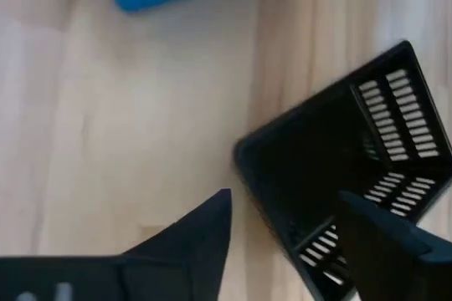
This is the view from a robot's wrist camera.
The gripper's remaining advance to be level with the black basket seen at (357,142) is 13.4 cm.
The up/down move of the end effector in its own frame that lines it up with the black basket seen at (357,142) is 2.2 cm down.
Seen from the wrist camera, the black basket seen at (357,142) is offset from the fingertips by 7.6 cm right.
